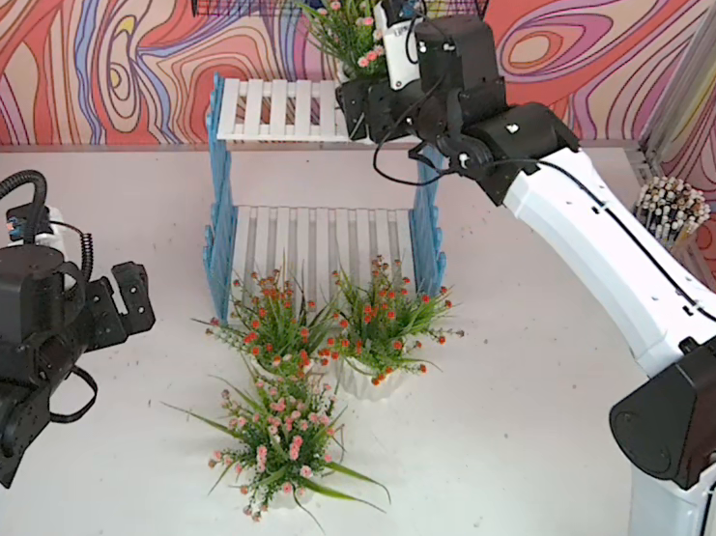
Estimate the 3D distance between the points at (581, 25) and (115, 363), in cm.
86.0
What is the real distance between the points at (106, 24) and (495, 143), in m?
0.71
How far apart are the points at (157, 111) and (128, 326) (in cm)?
62.5
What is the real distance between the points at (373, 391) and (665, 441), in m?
0.43
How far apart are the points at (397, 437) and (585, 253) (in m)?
0.45
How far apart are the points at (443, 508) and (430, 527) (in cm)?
2.9
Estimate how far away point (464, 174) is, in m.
0.60
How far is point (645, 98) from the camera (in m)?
1.20
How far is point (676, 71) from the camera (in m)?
1.15
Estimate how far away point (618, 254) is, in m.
0.53
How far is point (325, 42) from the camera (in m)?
0.79
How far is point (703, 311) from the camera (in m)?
0.50
